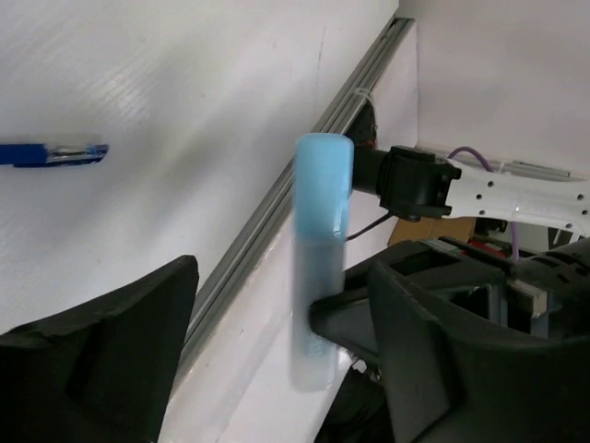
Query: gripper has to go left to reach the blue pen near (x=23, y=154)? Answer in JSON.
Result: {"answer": true}
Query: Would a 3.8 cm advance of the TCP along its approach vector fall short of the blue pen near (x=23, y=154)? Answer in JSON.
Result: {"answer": true}
